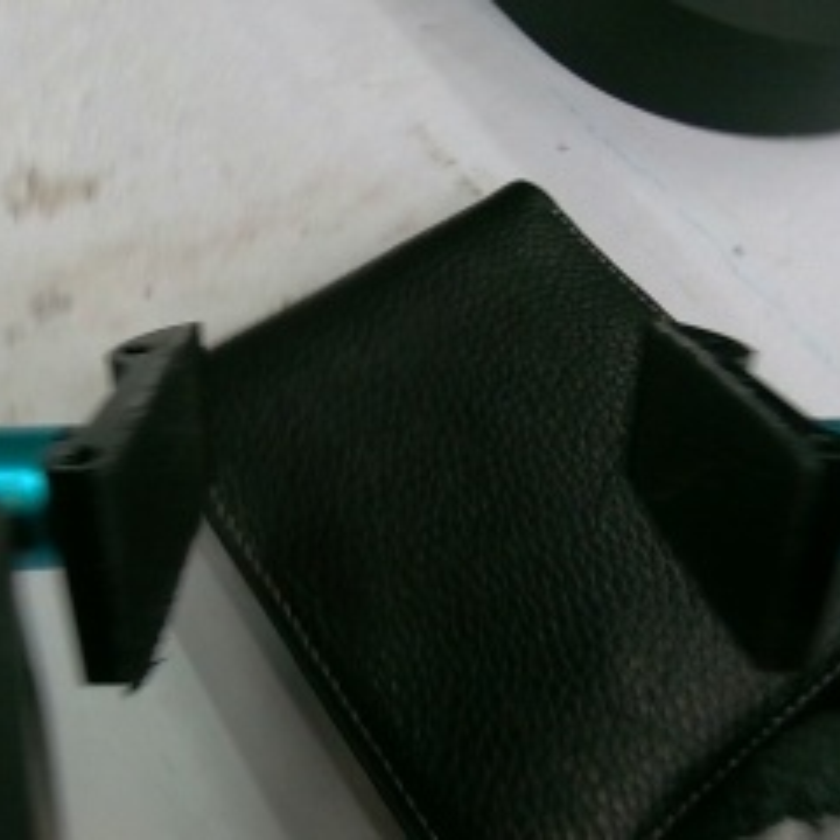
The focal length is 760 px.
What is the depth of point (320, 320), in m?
0.15
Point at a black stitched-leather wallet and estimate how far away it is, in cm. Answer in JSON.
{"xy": [488, 596], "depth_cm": 13.1}
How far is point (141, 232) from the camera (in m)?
0.17
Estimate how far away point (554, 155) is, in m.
0.19
